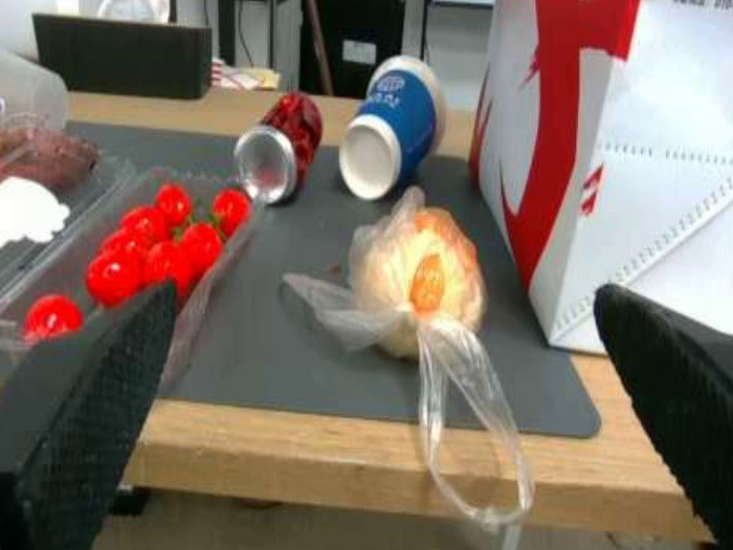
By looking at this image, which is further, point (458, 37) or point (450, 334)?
point (458, 37)

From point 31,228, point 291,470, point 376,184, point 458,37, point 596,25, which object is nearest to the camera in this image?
point 291,470

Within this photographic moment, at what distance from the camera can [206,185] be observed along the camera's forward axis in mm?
407

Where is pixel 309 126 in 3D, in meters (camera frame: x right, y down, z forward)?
(-0.059, -0.113, 0.513)

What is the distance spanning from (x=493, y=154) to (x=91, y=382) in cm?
38.9

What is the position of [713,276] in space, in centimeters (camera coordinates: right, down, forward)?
(20.2, 0.0, 30.4)

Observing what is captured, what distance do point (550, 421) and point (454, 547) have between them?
3.357 ft

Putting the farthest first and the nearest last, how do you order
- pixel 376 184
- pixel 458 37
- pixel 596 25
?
pixel 458 37, pixel 376 184, pixel 596 25

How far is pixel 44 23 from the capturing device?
2.250ft

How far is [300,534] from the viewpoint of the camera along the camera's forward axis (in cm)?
116.2

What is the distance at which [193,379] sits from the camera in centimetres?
26.8

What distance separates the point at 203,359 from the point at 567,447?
0.194 m

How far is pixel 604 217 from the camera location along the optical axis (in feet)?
0.951

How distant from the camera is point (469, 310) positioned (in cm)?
28.0

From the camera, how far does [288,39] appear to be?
2.216 m

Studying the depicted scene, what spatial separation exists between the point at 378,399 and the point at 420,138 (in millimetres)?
286

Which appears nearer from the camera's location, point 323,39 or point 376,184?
point 376,184

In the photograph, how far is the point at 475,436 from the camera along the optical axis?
0.838 feet

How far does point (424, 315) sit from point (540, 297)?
0.100m

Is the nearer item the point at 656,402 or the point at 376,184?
the point at 656,402

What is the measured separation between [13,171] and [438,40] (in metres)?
2.600

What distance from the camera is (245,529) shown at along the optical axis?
3.789ft

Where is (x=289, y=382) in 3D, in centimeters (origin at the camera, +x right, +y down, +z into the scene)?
(-4.2, 4.4, 27.3)
